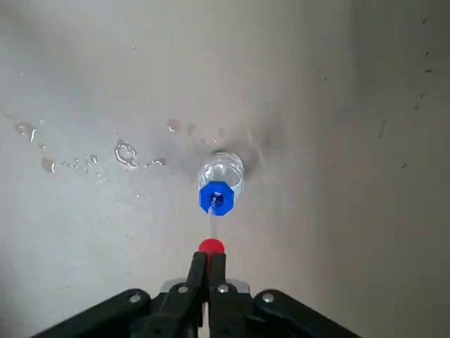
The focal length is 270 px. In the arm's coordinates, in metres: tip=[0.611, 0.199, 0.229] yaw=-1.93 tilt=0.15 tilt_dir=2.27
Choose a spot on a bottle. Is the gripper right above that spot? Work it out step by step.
Bottle: at (221, 172)
Spot straight below the gripper: (226, 195)
Gap right in the picture ≈ -0.008 m
Gap up in the picture ≈ 0.015 m
Picture right, in the arm's axes = (cos(yaw), sin(yaw)) = (cos(-1.93), sin(-1.93)) = (-0.352, -0.936)
Picture up, in the arm's axes = (-sin(yaw), cos(yaw)) = (0.936, -0.352)
Move = gap right · picture right + gap up · picture up = -0.008 · (-0.352, -0.936) + 0.015 · (0.936, -0.352) = (0.017, 0.002) m
Goal = tip + move = (0.611, 0.199) + (0.017, 0.002) = (0.628, 0.201) m
Length of the move = √(0.017² + 0.002²) = 0.017 m
Lined up (within 0.02 m)? 0.017 < 0.02, so yes
